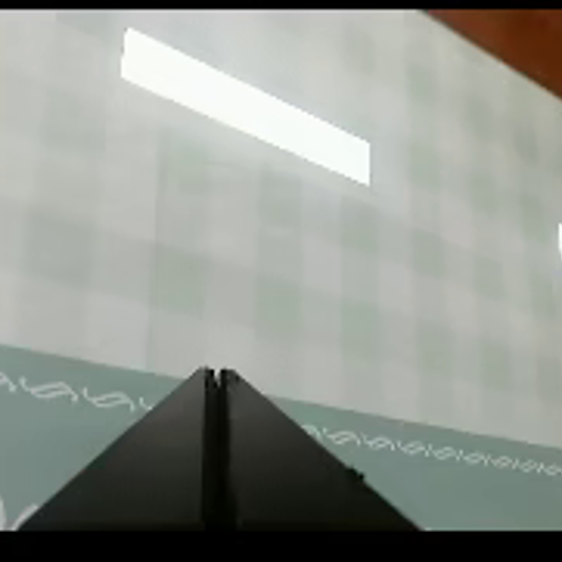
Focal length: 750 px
**Question:** camera to pixel column 532, row 327 distance pls
[inches]
**Answer:** 27.1

**Question:** camera to pixel column 349, row 392 distance pls
[inches]
**Answer:** 20.6

**Question:** camera to pixel column 548, row 100 distance pls
[inches]
**Answer:** 32.1

